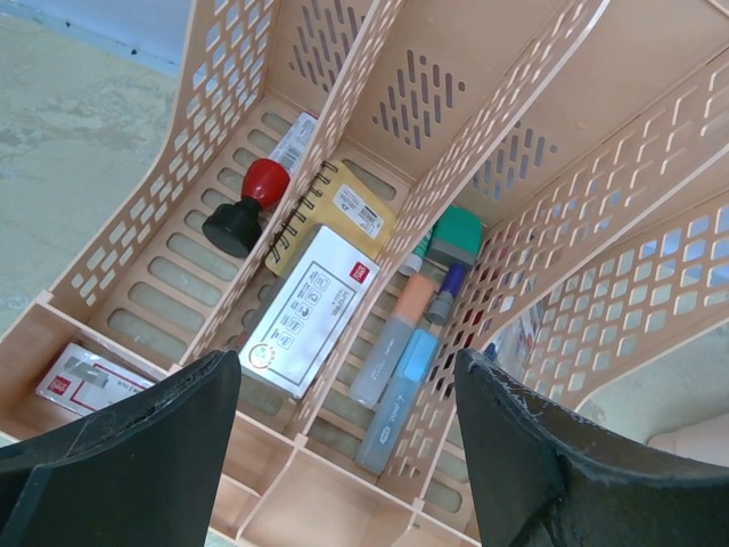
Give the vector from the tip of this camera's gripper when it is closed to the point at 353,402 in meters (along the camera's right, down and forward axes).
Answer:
(-0.003, 0.074, 0.232)

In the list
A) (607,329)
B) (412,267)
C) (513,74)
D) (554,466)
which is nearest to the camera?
(554,466)

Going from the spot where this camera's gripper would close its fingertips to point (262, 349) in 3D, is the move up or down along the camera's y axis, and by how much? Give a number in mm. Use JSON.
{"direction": "down", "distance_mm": 24}

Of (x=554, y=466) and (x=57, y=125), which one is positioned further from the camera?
(x=57, y=125)

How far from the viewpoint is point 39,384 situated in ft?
1.009

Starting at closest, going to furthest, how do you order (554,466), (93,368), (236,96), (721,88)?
(554,466), (721,88), (93,368), (236,96)

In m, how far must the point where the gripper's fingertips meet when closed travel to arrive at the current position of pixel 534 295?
0.181

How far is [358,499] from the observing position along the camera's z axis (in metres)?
0.333

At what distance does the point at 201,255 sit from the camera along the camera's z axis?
0.382m

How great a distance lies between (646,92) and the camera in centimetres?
28.2

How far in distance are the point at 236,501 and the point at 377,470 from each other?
0.328 feet

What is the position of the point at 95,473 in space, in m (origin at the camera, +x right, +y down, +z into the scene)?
(-0.039, 0.029, 0.070)

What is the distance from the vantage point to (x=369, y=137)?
0.427 m

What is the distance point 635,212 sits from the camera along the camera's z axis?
241 mm

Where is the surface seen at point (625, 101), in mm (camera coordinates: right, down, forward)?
(158, -104, 293)

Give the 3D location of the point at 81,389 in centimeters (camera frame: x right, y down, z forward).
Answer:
(-18.2, 7.4, 31.4)

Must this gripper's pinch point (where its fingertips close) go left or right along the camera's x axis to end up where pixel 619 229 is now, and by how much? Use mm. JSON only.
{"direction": "right", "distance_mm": 134}

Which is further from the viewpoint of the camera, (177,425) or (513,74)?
(513,74)

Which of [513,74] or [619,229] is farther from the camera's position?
[513,74]

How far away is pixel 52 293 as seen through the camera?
26.7 cm

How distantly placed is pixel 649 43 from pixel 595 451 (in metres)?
0.270

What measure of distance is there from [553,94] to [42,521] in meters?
0.336

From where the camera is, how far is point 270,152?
1.401ft

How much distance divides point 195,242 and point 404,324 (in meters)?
0.177

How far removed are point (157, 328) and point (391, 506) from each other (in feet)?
0.667

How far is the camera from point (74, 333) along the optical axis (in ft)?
1.054

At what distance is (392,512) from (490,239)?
0.242 metres
